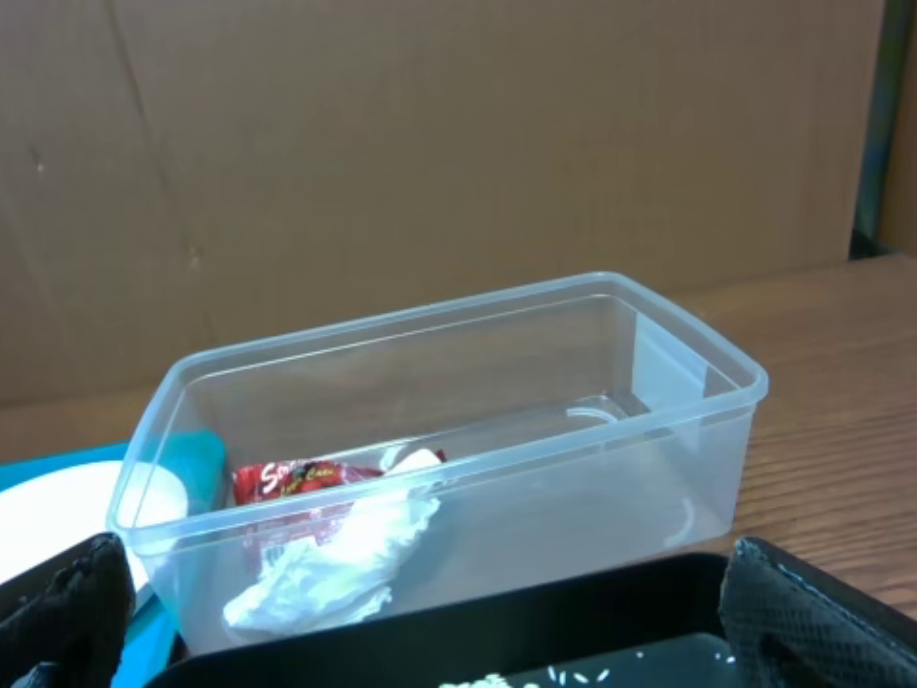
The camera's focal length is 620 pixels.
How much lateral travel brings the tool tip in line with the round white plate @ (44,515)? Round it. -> Left: 26cm
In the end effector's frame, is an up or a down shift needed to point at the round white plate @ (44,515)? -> Down
